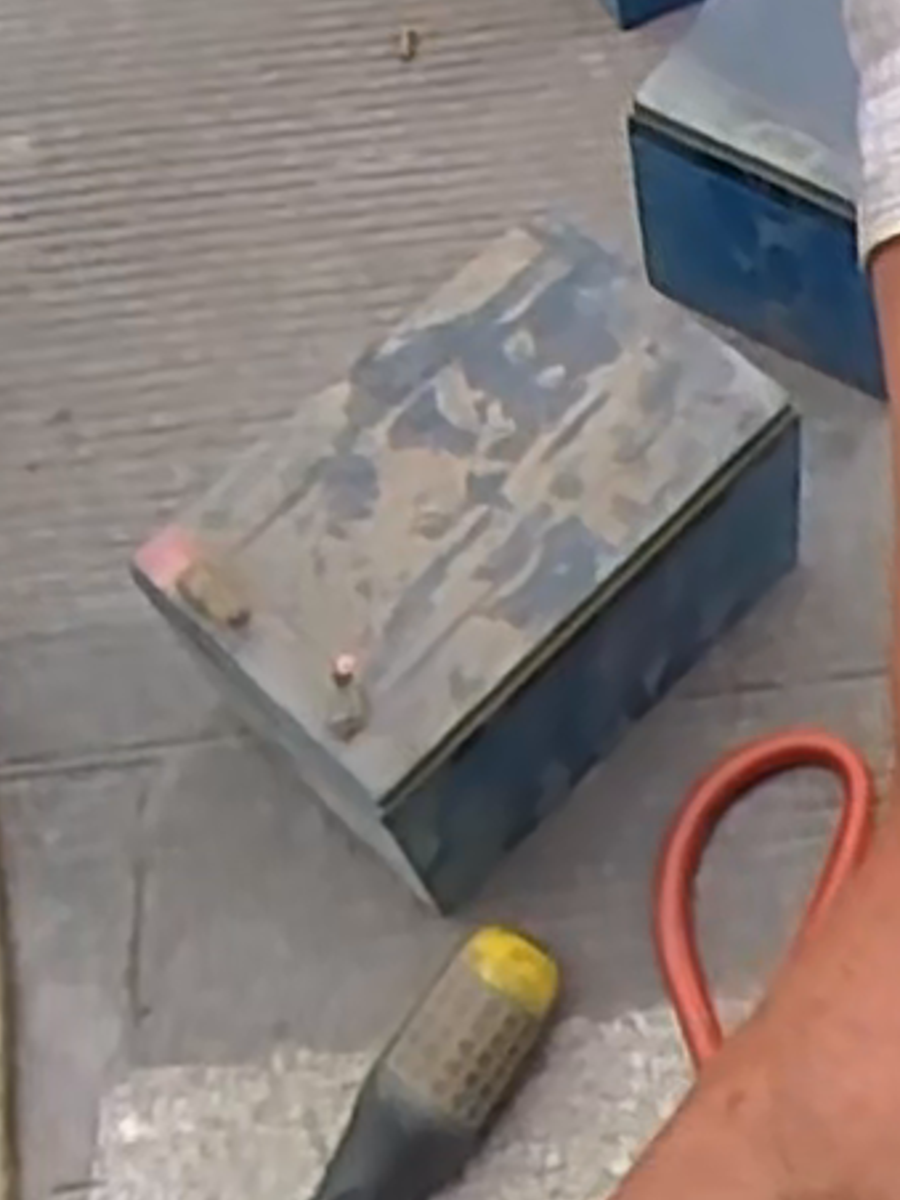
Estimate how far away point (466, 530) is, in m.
0.47
